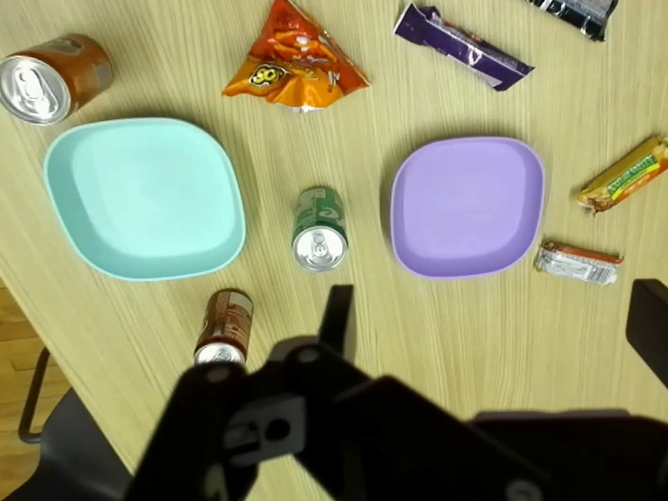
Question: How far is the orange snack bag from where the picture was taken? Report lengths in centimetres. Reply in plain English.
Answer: It's 46.6 cm away.

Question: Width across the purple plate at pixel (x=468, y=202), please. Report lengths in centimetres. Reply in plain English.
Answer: My estimate is 18.4 cm.

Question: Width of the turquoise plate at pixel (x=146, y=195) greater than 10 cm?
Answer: Yes.

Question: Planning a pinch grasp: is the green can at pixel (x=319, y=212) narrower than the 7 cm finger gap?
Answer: Yes.

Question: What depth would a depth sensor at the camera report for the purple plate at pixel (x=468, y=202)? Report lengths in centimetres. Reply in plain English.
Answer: 62.2 cm or so.

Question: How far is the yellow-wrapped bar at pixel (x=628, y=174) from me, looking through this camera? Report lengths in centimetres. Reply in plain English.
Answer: Roughly 61.1 cm from the viewpoint.

